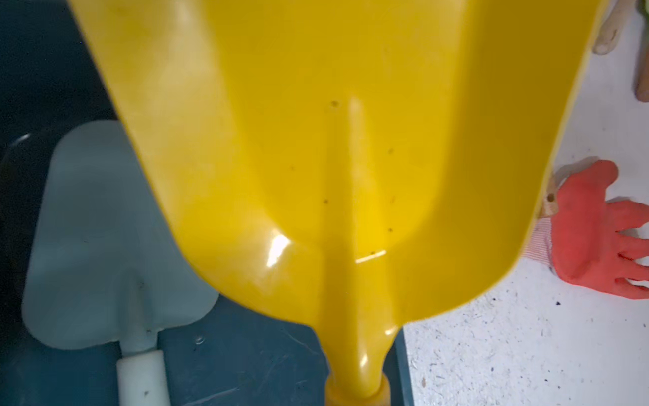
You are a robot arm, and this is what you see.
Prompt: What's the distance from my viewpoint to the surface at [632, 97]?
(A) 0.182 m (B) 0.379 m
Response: B

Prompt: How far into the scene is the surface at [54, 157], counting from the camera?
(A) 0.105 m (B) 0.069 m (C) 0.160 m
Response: C

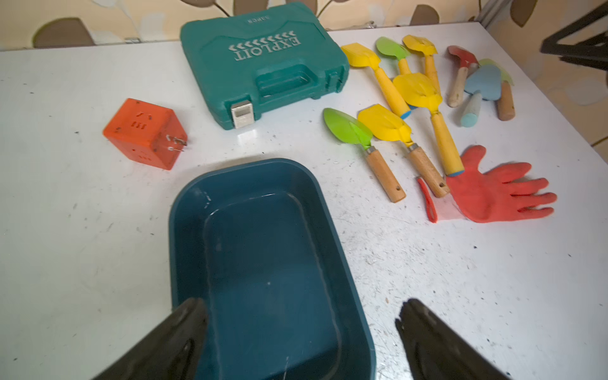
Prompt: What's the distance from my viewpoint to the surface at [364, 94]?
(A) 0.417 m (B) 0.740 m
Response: A

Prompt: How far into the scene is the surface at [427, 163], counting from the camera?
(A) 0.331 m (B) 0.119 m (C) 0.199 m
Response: A

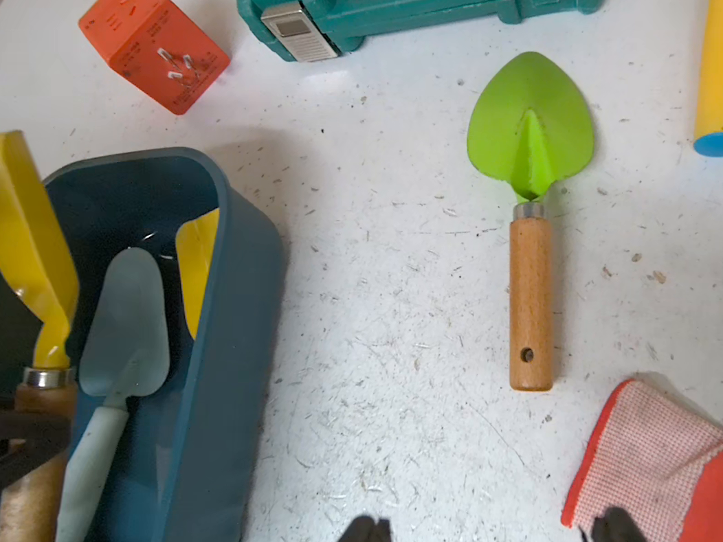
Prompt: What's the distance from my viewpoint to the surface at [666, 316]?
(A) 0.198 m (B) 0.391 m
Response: A

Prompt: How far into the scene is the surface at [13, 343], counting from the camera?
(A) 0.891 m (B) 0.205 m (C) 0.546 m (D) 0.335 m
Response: D

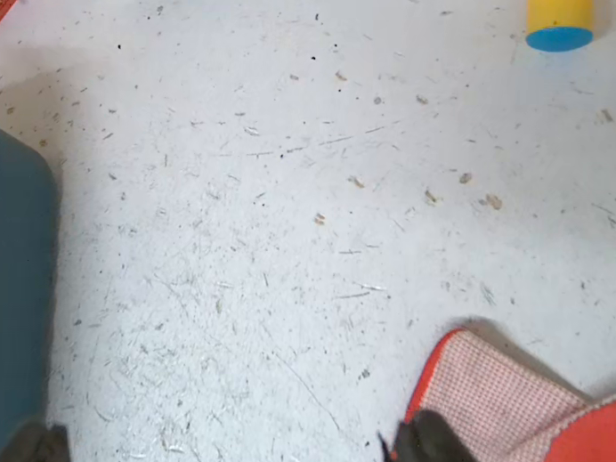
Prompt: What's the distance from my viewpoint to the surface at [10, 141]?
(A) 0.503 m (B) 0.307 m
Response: B

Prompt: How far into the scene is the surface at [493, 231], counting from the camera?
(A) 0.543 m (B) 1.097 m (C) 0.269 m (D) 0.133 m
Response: C

